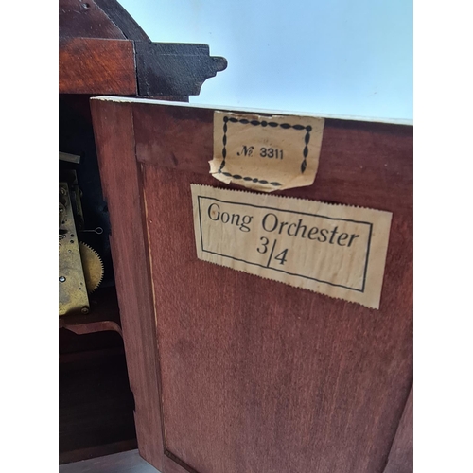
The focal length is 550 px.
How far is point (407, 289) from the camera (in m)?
0.198
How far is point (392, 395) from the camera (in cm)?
21.7
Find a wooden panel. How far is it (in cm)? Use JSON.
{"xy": [131, 268], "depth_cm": 26.7}
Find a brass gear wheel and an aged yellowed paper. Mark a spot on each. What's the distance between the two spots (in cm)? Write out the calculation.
Brass gear wheel: pixel (91, 267), depth: about 33.8 cm
Aged yellowed paper: pixel (295, 241), depth: about 21.0 cm
Difference in the image plane: about 11.3 cm
Depth difference = 33.8 - 21.0 = 12.8 cm
Total distance = sqrt(difference in the image plane^2 + depth difference^2) = sqrt(11.3^2 + 12.8^2) = 17.1 cm
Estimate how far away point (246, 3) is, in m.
0.411
